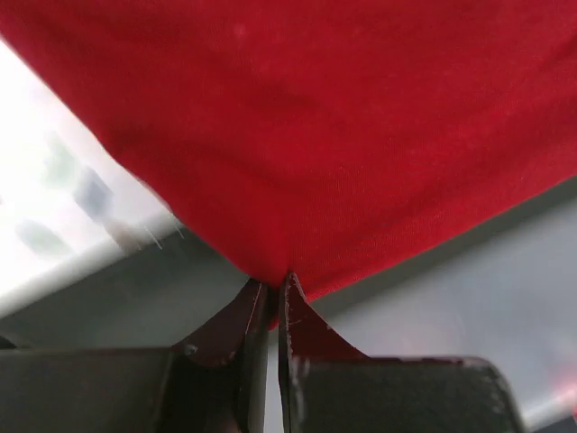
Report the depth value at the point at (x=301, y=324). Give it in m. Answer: Roughly 0.088 metres
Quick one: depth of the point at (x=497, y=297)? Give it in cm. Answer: Roughly 25.5 centimetres
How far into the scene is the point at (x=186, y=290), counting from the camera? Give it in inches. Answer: Roughly 6.5 inches
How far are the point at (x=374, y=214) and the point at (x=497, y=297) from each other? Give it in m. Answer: Roughly 0.165 metres
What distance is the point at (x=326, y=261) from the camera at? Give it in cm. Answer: Roughly 15.3 centimetres
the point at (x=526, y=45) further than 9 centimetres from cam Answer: Yes
